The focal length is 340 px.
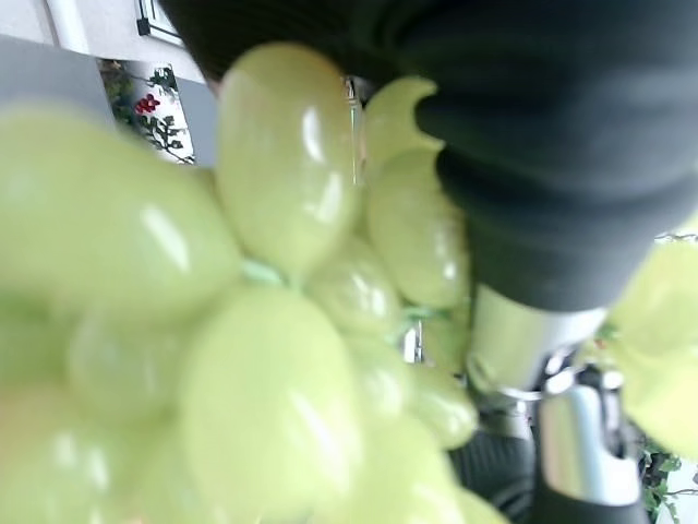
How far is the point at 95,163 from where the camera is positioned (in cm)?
5.4

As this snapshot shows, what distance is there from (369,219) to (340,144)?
1.9 cm

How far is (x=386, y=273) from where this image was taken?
3.09 inches

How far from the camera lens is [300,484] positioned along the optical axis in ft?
0.204

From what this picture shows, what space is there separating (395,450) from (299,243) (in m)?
0.052

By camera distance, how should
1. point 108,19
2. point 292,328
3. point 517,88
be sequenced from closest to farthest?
point 517,88 < point 292,328 < point 108,19

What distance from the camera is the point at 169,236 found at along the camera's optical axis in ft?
0.188

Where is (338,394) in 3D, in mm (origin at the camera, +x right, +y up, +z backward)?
(-4, -23, -70)

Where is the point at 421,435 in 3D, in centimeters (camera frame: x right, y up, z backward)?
(1.7, -3.9, -8.6)

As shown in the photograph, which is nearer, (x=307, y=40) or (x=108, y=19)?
(x=307, y=40)

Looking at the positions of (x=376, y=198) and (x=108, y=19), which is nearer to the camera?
(x=376, y=198)

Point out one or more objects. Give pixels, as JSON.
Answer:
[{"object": "grapes", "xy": [274, 217]}]

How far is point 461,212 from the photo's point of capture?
73 mm

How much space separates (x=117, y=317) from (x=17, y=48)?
1.236 ft

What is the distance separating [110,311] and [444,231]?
66mm

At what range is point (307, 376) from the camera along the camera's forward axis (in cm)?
6.6

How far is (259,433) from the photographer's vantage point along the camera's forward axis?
6.2cm

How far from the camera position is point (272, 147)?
6.0 cm
